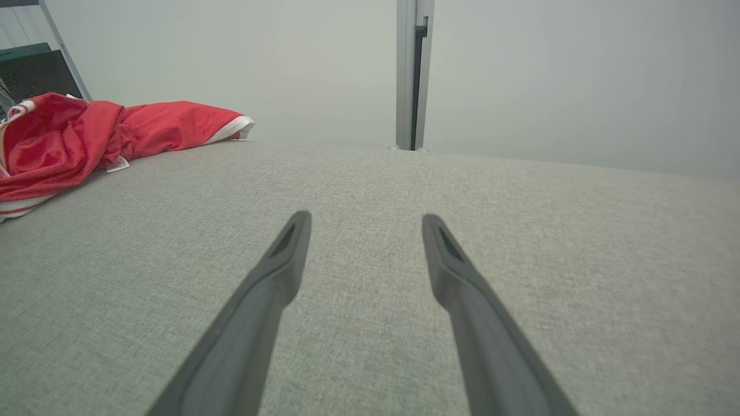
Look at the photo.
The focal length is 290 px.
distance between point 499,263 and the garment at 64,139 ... 480 millimeters
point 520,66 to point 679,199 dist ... 367 millimeters
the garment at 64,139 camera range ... 319 millimeters
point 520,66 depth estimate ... 519 millimeters
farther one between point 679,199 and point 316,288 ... point 679,199
